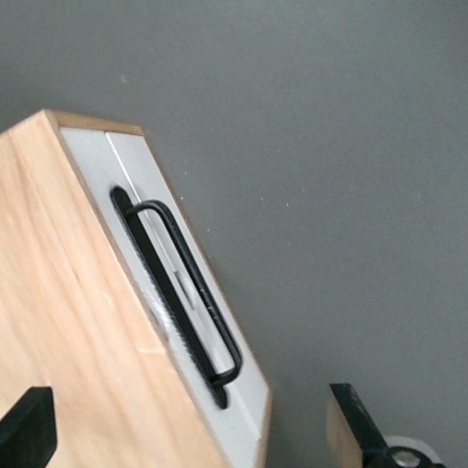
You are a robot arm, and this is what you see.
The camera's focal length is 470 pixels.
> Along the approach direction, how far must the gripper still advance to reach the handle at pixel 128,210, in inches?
8.6 in.
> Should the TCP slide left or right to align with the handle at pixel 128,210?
Left.
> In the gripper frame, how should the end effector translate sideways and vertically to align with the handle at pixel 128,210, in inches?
Left by 2.6 in, up by 2.6 in.
